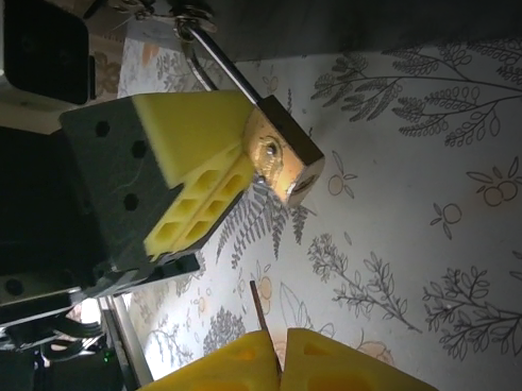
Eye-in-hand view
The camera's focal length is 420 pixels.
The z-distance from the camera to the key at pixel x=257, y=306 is 19 centimetres.
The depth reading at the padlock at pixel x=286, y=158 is 12 centimetres.
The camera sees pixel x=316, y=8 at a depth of 12 centimetres.
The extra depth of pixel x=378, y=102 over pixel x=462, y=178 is 3 centimetres.
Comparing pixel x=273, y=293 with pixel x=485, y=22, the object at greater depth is pixel x=273, y=293.
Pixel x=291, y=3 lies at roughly 12 centimetres from the camera.
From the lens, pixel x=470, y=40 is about 11 centimetres away.
